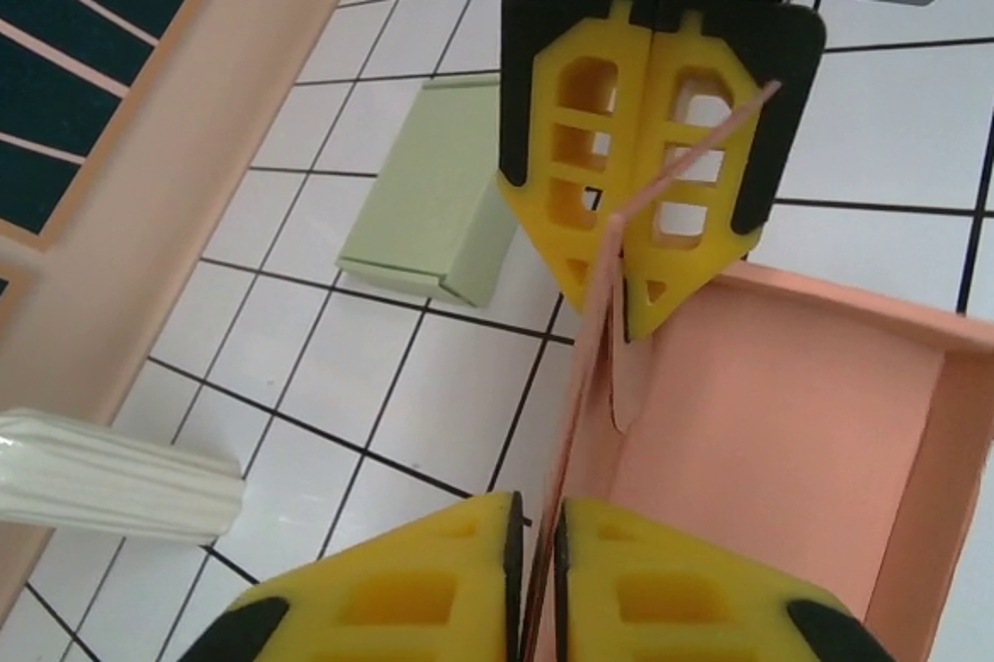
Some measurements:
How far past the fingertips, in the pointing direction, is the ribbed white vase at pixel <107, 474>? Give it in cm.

22.6 centimetres in the pointing direction.

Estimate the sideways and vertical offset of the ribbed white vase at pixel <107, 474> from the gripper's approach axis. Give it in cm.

Go 24.6 centimetres left and 19.9 centimetres down.

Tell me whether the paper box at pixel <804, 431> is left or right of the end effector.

Confirmed: right.

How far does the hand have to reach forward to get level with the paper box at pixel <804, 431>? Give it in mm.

111 millimetres more.

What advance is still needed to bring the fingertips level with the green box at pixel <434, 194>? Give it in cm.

Roughly 34.5 centimetres.

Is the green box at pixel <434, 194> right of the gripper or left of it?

The answer is left.

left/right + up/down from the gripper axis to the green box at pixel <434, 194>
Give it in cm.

The gripper should go 6.4 centimetres left and 7.0 centimetres down.

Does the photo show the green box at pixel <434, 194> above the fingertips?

Yes.

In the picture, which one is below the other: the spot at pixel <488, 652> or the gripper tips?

In the picture, the spot at pixel <488, 652> is below the gripper tips.

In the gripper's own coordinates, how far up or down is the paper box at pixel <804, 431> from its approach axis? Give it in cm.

The up/down offset of the paper box at pixel <804, 431> from the tool axis, in the gripper's own frame, is 7.3 centimetres down.

